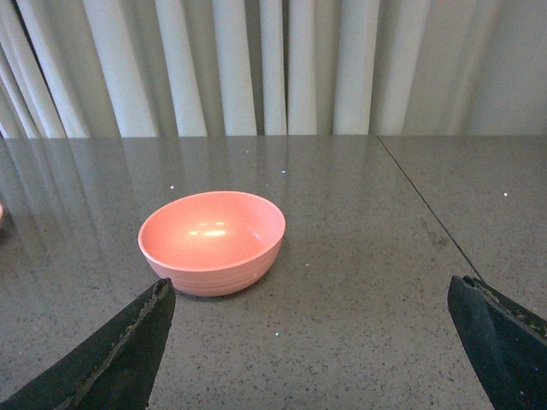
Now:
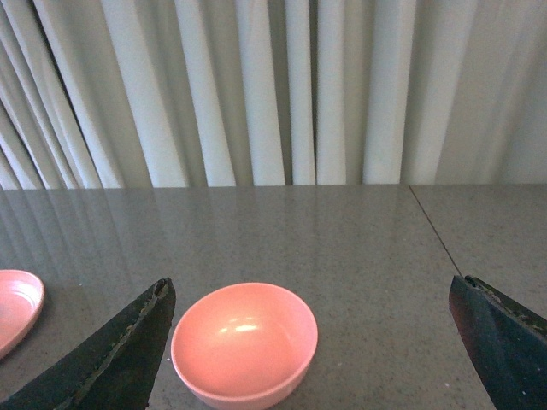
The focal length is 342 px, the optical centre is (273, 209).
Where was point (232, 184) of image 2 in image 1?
[204, 134]
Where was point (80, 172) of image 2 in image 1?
[43, 119]
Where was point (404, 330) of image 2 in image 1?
[369, 239]
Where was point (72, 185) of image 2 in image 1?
[33, 135]
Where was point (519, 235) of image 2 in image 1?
[477, 171]
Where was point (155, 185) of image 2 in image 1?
[123, 135]
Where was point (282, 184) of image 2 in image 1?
[254, 134]
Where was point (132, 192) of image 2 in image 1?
[99, 141]
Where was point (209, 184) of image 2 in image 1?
[180, 135]
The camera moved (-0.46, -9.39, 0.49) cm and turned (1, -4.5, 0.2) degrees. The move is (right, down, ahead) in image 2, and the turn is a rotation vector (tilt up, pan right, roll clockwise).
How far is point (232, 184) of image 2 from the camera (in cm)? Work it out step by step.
Match in image 1: (204, 134)
Lens distortion: small
With the camera's turn undone = (204, 134) rotated by (-1, 4.5, -0.2) degrees = (232, 141)
Parallax in y = 141 - 184 = -43 px
Pixels from centre = 141 - 209 = -68 px
Depth = (focal length × move down - pixels from centre × move ahead) / parallax = (342 × (-9.39) - (-68) × 0.49) / (-43) = (-3211.38 - (-33.32)) / (-43) = -3178.06 / (-43) = 73.9 cm
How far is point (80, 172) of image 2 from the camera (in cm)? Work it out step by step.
Match in image 1: (43, 119)
Lens distortion: small
With the camera's turn undone = (43, 119) rotated by (-1, 4.5, -0.2) degrees = (81, 130)
Parallax in y = 130 - 172 = -42 px
Pixels from centre = 130 - 209 = -79 px
Depth = (focal length × move down - pixels from centre × move ahead) / parallax = (342 × (-9.39) - (-79) × 0.49) / (-42) = (-3211.38 - (-38.71)) / (-42) = -3172.67 / (-42) = 75.5 cm
